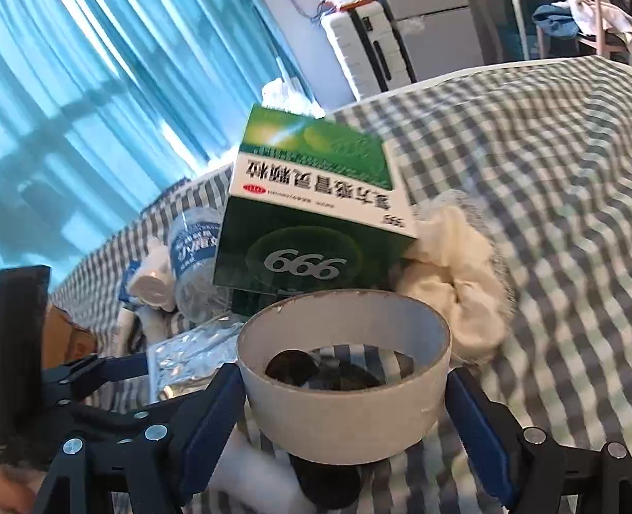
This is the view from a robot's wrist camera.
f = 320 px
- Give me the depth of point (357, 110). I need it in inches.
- About 11.4 in.
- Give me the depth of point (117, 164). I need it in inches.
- About 56.0 in.
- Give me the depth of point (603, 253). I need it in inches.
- About 5.1 in.
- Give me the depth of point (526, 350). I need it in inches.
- About 4.9 in.
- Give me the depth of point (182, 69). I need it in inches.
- About 63.4 in.
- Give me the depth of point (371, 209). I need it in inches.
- About 5.7 in.
